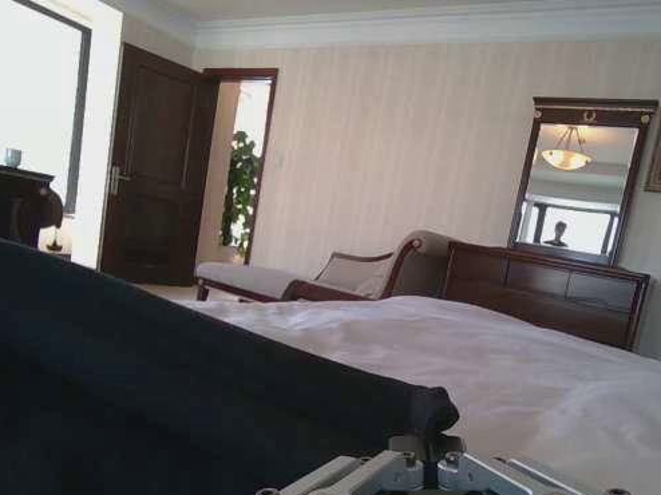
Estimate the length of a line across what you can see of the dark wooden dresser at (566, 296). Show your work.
Physical size ≈ 111.4 cm
Opposite edges: (448, 269), (640, 313)
Size in pixels = √((640 − 448)² + (313 − 269)²) = 197 px
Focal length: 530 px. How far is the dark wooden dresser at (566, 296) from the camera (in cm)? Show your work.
Depth = focal length × physical size ÷ size in pixels = 530 × 111.4 ÷ 197 = 299.7 cm
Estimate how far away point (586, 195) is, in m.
3.240
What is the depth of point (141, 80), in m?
4.468
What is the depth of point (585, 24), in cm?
326.0
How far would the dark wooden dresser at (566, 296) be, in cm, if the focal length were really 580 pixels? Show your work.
Depth = focal length × physical size ÷ size in pixels = 580 × 111.4 ÷ 197 = 328.0 cm
